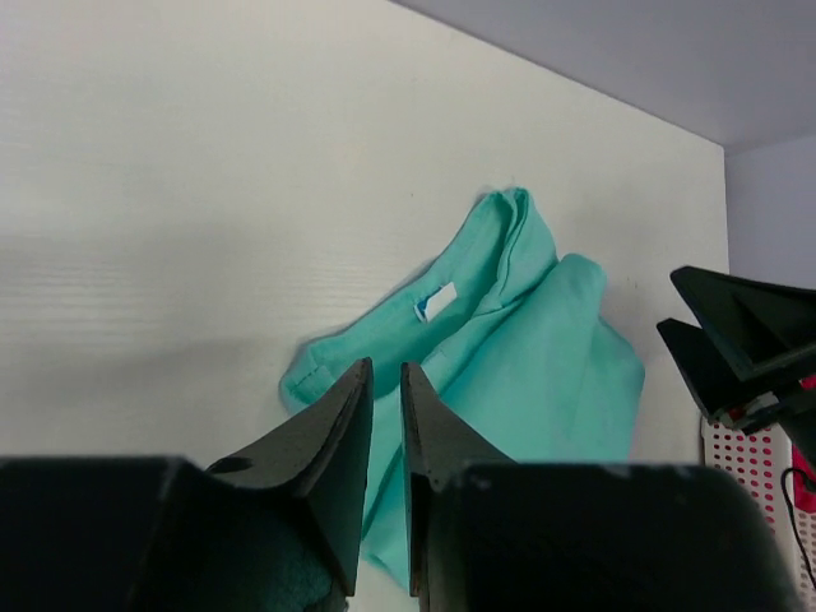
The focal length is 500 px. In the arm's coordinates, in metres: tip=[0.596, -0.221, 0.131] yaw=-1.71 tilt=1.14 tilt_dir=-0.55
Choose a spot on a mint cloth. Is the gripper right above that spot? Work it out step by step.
Mint cloth: pixel (502, 325)
Spot straight below the gripper: (246, 364)
Gap right in the picture ≈ 0.153 m
Gap up in the picture ≈ 0.025 m
Picture right, in the arm's axes = (cos(yaw), sin(yaw)) = (cos(-1.71), sin(-1.71)) = (-0.139, -0.990)
Picture up, in the arm's axes = (-sin(yaw), cos(yaw)) = (0.990, -0.139)
Move = gap right · picture right + gap up · picture up = 0.153 · (-0.139, -0.990) + 0.025 · (0.990, -0.139) = (0.003, -0.155) m
New position = tip + move = (0.596, -0.221) + (0.003, -0.155) = (0.599, -0.376) m
Distance to move = √(0.003² + (-0.155)²) = 0.155 m
Lined up (within 0.02 m)? 0.155 ≥ 0.02, so no
